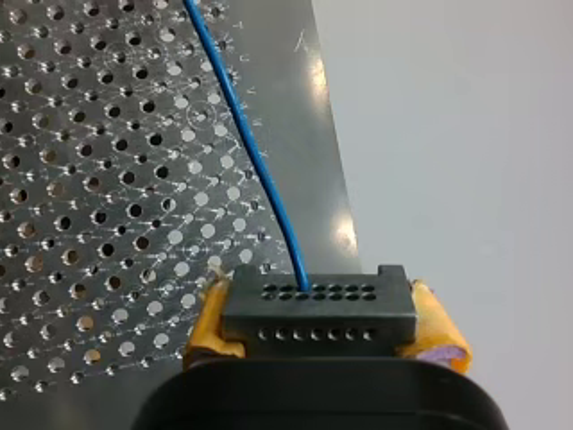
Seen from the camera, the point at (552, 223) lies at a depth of 399 millimetres.
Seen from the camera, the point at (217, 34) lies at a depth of 336 millimetres.
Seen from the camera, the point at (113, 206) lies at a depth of 324 millimetres.
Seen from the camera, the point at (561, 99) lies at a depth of 400 millimetres.
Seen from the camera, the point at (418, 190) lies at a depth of 379 millimetres.
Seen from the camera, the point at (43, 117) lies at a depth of 320 millimetres.
